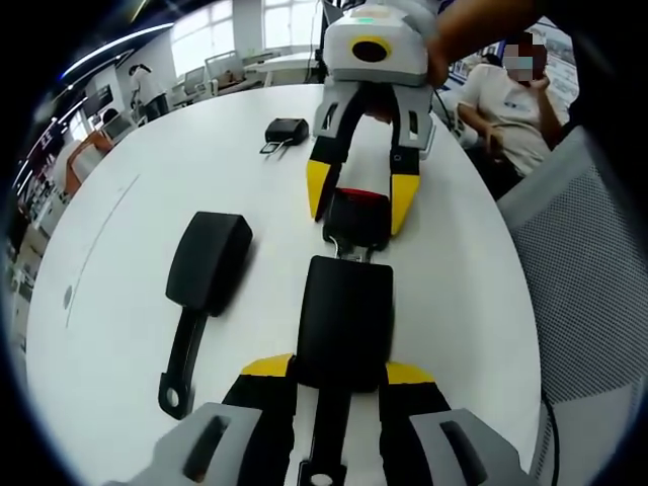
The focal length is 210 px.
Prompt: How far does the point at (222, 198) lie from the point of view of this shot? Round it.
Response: It's roughly 8 in from the lens.

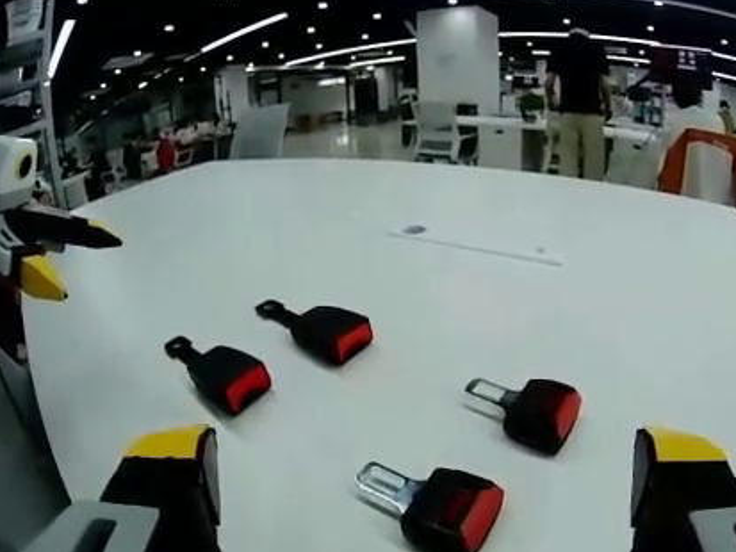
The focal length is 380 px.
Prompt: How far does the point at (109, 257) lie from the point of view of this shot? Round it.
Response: It's roughly 27 in from the lens.

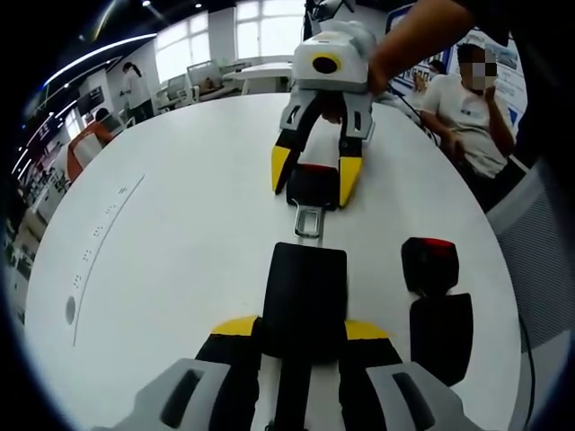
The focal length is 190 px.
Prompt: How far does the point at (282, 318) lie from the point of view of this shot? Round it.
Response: It's roughly 4 in from the lens.

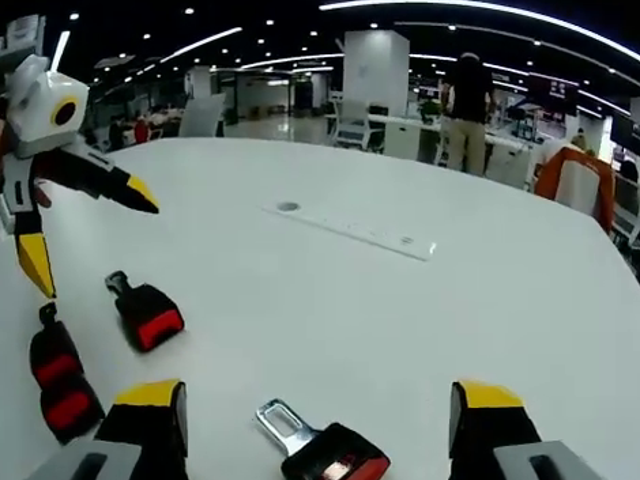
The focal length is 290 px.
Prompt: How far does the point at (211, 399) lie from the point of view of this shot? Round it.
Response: It's roughly 7 in from the lens.

